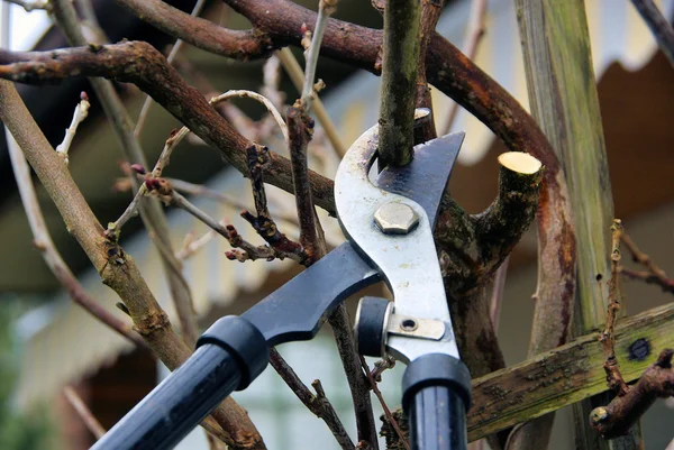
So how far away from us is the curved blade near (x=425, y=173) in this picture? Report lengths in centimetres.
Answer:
57.1 centimetres
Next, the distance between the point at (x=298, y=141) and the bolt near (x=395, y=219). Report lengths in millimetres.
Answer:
69 millimetres
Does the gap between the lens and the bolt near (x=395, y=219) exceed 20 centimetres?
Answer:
yep
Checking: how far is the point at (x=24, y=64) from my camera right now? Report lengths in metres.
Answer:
0.493 metres
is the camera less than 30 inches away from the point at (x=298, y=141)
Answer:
yep
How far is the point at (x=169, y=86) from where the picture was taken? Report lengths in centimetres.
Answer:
55.6 centimetres
